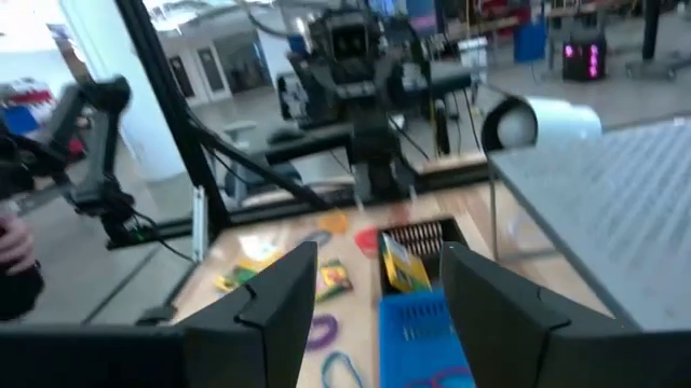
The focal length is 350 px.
deeper of point (663, 31) and point (294, 349): point (663, 31)
depth at point (165, 273): 2258 mm
range to point (471, 204): 629 mm
